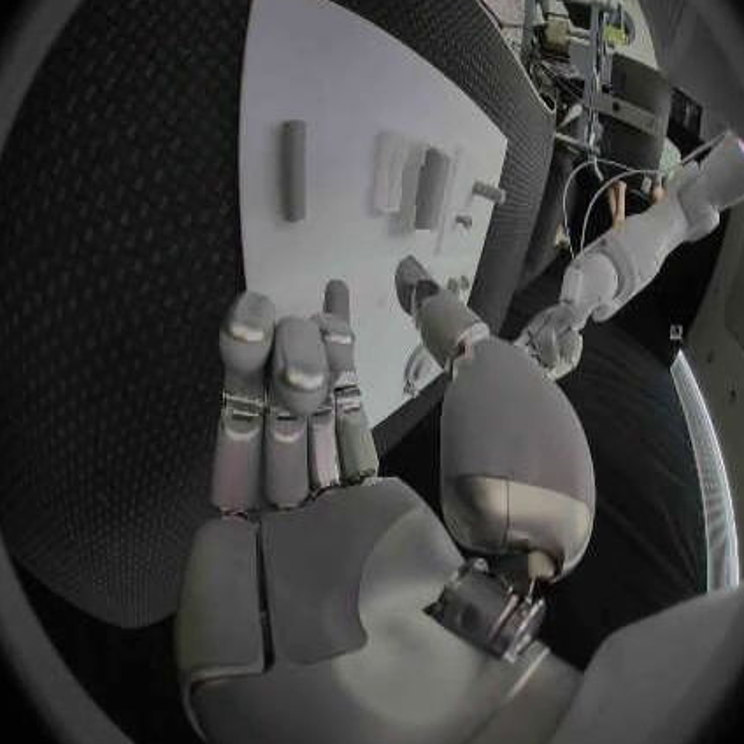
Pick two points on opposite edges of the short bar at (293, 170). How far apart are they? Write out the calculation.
True size ~ 5.3 cm
Endpoints: (293, 121), (293, 221)
Size in pixels = 221 - 121 = 100 px
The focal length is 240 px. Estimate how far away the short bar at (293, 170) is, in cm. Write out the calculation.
Distance = focal length * true size / size in pixels = 240 * 5.3 / 100 = 12.7 cm
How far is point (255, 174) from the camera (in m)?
0.12
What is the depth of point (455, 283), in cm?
33.1
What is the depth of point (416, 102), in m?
0.17
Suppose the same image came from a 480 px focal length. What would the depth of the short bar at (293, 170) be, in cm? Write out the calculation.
Distance = focal length * true size / size in pixels = 480 * 5.3 / 100 = 25.4 cm
